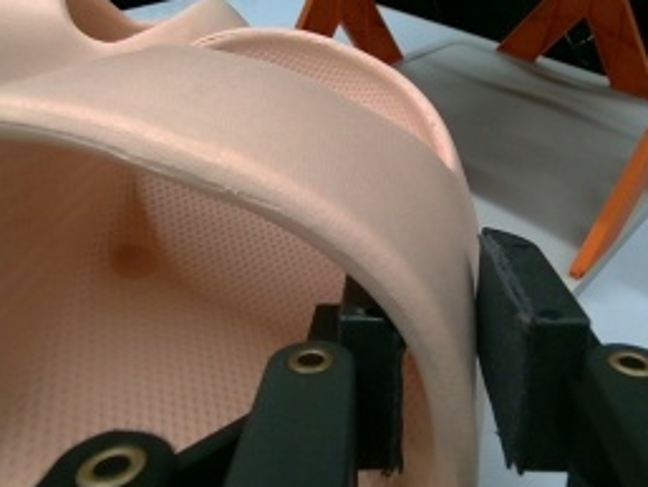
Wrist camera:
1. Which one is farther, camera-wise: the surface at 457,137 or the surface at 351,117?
surface at 457,137
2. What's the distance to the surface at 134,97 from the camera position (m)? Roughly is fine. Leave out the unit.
0.08
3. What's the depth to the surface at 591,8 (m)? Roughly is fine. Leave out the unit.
0.39
